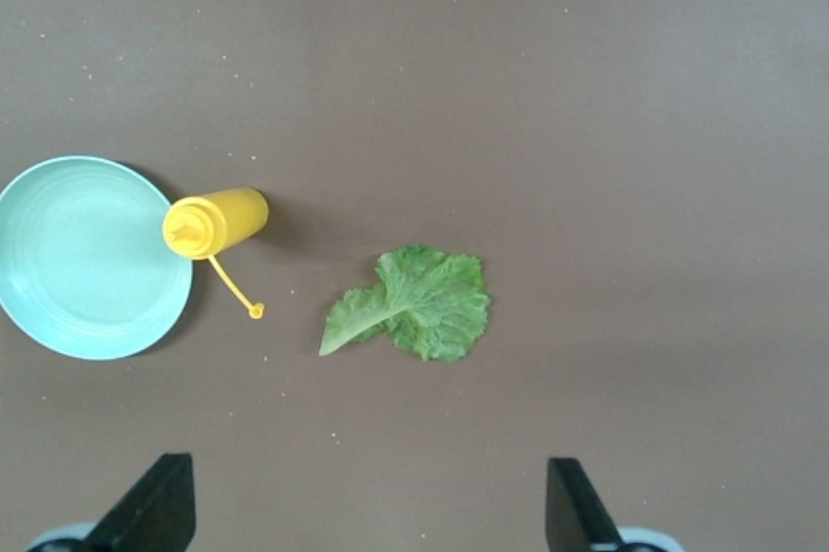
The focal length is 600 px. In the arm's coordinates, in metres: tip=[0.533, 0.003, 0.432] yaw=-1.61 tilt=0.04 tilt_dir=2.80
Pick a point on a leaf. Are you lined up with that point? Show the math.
Leaf: pixel (431, 300)
Where the gripper would land: (405, 247)
Error right in the picture: about 0.024 m
Error up in the picture: about -0.051 m
Picture right, in the arm's axes = (cos(yaw), sin(yaw)) = (cos(-1.61), sin(-1.61)) = (-0.039, -0.999)
Picture up, in the arm's axes = (-sin(yaw), cos(yaw)) = (0.999, -0.039)
Move = error right * picture right + error up * picture up = 0.024 * (-0.039, -0.999) + (-0.051) * (0.999, -0.039) = (-0.052, -0.022) m
Target = tip + move = (0.533, 0.003) + (-0.052, -0.022) = (0.481, -0.019) m
Distance to move = sqrt((-0.052)^2 + (-0.022)^2) = 0.056 m
Lined up (within 0.02 m)? 0.056 >= 0.02, so no
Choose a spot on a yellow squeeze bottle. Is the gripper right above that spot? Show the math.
Yellow squeeze bottle: pixel (202, 226)
Where the gripper would land: (405, 247)
Error right in the picture: about -0.145 m
Error up in the picture: about 0.038 m
Picture right, in the arm's axes = (cos(yaw), sin(yaw)) = (cos(-1.61), sin(-1.61)) = (-0.039, -0.999)
Picture up, in the arm's axes = (-sin(yaw), cos(yaw)) = (0.999, -0.039)
Move = error right * picture right + error up * picture up = -0.145 * (-0.039, -0.999) + 0.038 * (0.999, -0.039) = (0.044, 0.143) m
Target = tip + move = (0.533, 0.003) + (0.044, 0.143) = (0.577, 0.146) m
Distance to move = sqrt(0.044^2 + 0.143^2) = 0.150 m
Lined up (within 0.02 m)? 0.150 >= 0.02, so no
